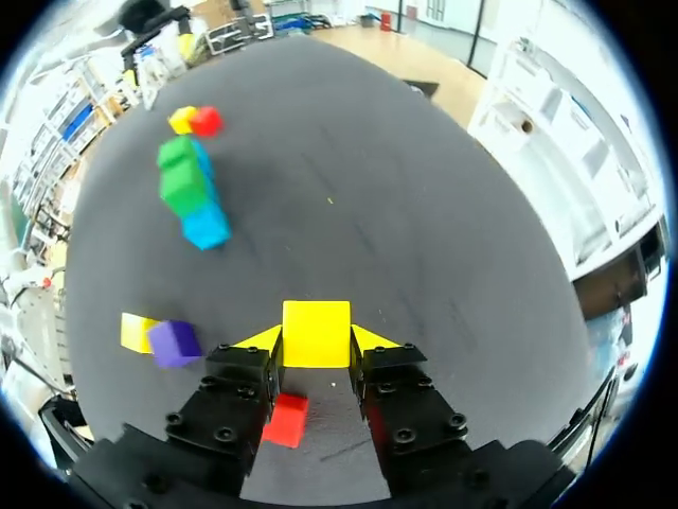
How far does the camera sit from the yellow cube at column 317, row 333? Depth: 10.4 cm.
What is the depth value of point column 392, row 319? Roughly 15.1 cm.
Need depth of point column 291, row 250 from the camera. Roughly 17.5 cm from the viewpoint.
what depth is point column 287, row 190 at It's roughly 19.8 cm from the lens.
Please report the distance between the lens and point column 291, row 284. Somewhere near 16.5 cm.
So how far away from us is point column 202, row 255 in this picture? The depth is 17.9 cm.
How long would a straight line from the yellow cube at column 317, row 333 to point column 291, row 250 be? Just about 8.5 cm.
